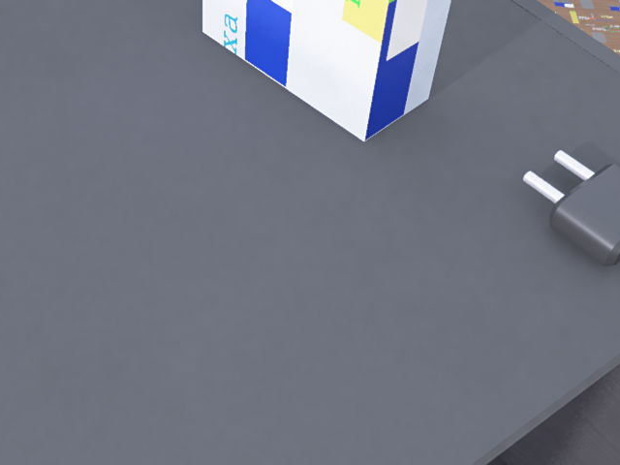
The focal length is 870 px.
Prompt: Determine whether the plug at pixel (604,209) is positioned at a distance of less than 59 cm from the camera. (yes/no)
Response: yes

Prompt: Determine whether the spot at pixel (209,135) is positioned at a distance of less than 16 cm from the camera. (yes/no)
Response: no

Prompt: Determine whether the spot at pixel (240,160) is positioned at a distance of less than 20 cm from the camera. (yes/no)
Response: no

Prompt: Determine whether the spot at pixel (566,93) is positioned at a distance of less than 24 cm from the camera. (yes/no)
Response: no

